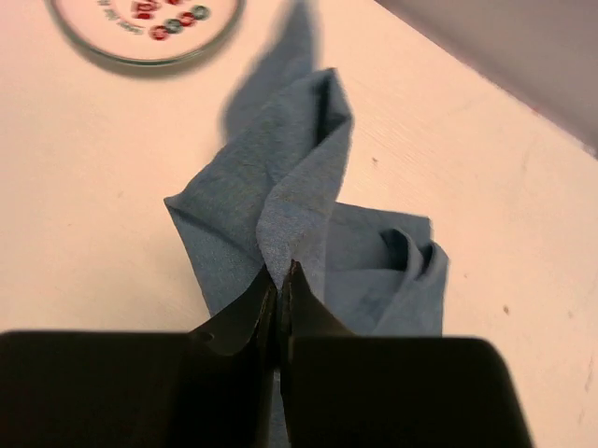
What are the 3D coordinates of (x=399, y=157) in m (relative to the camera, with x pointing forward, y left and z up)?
(0.391, -0.107, 0.078)

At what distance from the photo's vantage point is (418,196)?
385 mm

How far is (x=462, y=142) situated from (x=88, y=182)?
39.3 cm

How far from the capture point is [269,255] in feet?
0.443

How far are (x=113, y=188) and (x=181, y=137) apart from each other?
82 millimetres

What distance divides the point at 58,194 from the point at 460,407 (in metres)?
0.402

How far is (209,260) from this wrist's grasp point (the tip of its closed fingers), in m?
0.054

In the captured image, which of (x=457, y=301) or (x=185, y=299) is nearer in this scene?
(x=185, y=299)

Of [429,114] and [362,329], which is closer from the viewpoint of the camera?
[362,329]

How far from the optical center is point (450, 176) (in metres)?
0.394

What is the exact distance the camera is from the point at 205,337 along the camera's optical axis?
7.3cm

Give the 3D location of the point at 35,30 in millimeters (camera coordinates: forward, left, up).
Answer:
(374, 273, 206)

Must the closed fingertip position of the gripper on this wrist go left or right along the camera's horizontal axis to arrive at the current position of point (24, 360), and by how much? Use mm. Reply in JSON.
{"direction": "left", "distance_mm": 18}

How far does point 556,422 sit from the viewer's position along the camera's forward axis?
0.360 m

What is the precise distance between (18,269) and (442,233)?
41.0cm

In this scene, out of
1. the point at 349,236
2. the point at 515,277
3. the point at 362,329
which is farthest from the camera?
the point at 515,277

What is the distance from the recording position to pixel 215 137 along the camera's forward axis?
373mm

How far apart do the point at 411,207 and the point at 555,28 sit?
217 mm

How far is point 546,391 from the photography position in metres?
0.364

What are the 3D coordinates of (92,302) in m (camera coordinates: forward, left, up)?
(0.332, 0.190, -0.067)

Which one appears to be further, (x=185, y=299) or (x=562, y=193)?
(x=562, y=193)

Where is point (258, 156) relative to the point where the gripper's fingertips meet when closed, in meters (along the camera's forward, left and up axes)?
(0.044, 0.015, 0.055)

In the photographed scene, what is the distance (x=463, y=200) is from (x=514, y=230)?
0.210 feet

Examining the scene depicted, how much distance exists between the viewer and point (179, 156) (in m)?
0.366

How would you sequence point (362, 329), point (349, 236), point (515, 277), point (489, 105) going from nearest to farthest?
1. point (362, 329)
2. point (349, 236)
3. point (515, 277)
4. point (489, 105)

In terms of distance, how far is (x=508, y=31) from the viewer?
376 mm

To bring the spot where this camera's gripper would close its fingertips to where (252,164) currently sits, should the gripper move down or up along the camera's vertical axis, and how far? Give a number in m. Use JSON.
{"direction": "up", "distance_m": 0.051}
